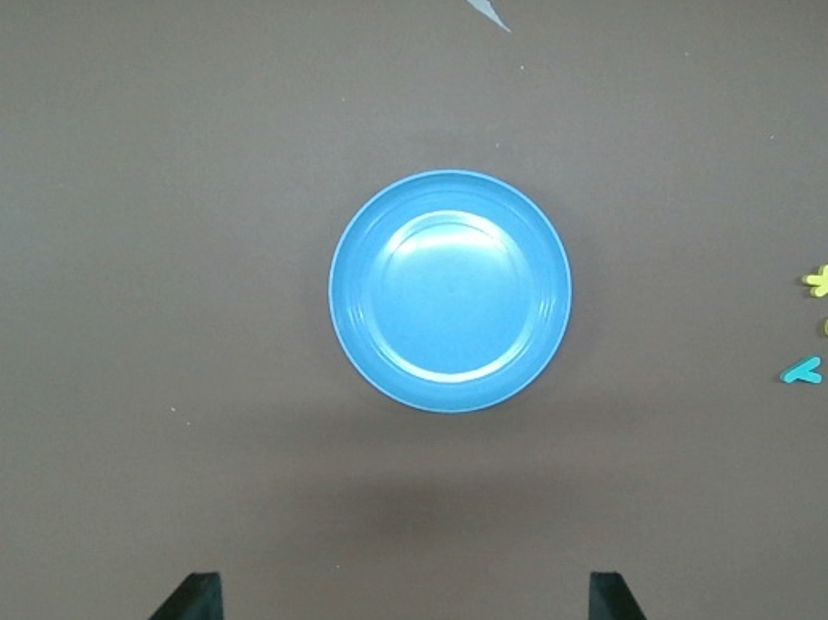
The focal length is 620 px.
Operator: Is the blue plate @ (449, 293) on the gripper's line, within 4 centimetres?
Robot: No
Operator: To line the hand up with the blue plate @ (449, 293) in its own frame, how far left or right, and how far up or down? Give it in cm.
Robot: 1 centimetre right / 8 centimetres up
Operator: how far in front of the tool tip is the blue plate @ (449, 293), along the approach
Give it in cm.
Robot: 37 centimetres
